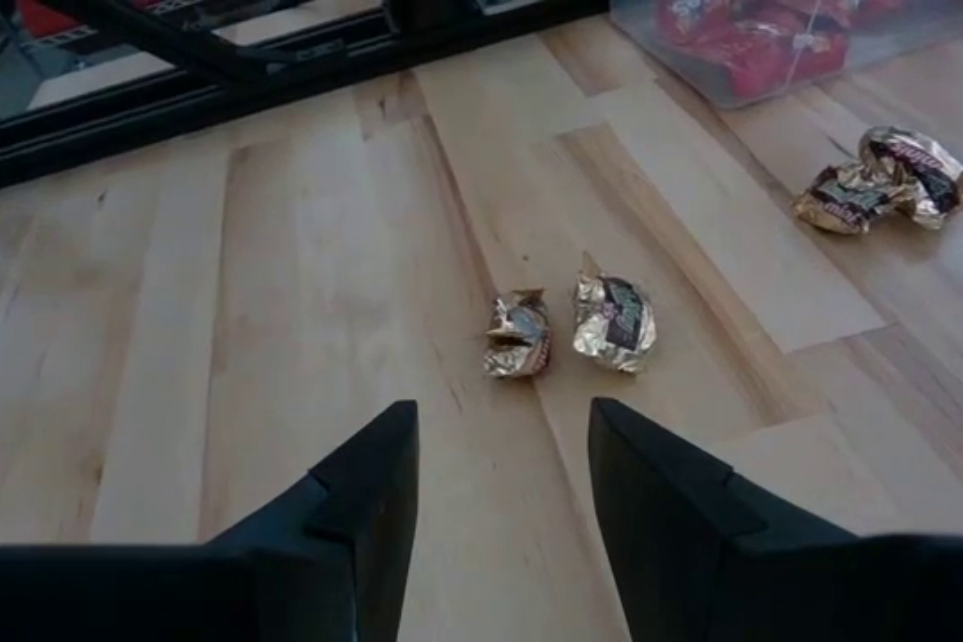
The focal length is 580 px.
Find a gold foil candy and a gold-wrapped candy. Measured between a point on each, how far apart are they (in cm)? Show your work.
Gold foil candy: pixel (906, 157), depth ~ 23.9 cm
Gold-wrapped candy: pixel (519, 336), depth ~ 22.6 cm
Offset across the image ~ 18.0 cm
Depth offset = 23.9 - 22.6 = 1.3 cm
Straight-line distance = sqrt(offset across the image**2 + depth offset**2) = sqrt(18.0**2 + 1.3**2) = 18.0 cm
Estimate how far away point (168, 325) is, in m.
0.295
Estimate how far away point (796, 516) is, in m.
0.062
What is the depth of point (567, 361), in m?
0.235
